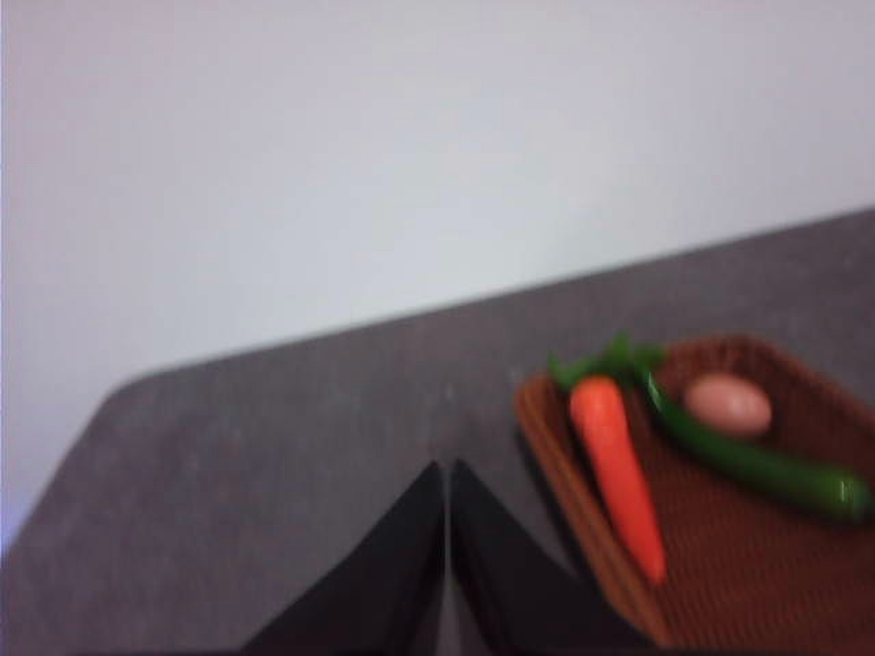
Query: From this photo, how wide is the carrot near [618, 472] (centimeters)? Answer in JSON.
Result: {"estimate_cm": 2.8}
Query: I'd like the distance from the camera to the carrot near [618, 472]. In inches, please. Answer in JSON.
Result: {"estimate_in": 15.2}
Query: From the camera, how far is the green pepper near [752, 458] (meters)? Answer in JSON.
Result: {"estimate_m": 0.389}
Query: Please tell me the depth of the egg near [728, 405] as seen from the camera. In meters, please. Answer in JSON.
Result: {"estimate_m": 0.429}
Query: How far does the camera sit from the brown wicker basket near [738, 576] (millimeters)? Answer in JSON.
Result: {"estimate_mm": 348}
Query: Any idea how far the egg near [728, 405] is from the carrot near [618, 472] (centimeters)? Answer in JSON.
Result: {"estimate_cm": 10.4}
